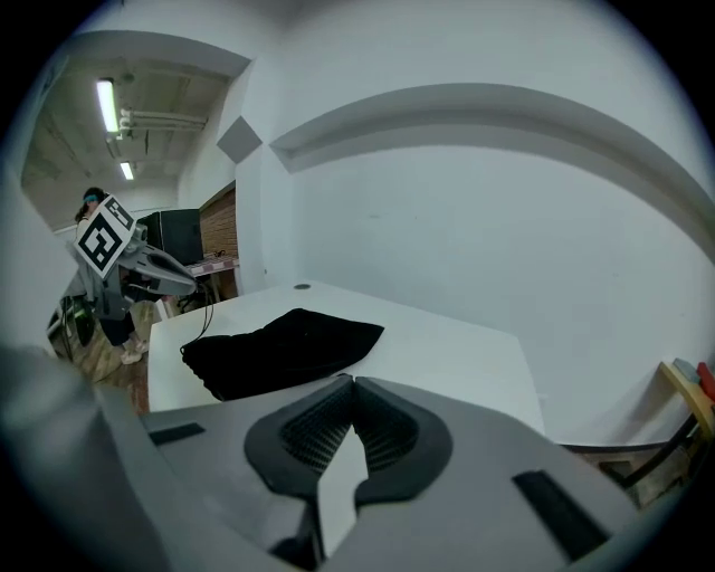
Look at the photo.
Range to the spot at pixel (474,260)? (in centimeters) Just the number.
52.7
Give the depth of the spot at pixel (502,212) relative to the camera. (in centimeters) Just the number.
43.5
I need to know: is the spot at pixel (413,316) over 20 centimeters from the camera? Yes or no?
yes
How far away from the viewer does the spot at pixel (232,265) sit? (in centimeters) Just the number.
127.7
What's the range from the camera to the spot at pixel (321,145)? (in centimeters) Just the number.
70.3
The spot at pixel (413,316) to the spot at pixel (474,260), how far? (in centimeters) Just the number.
32.8
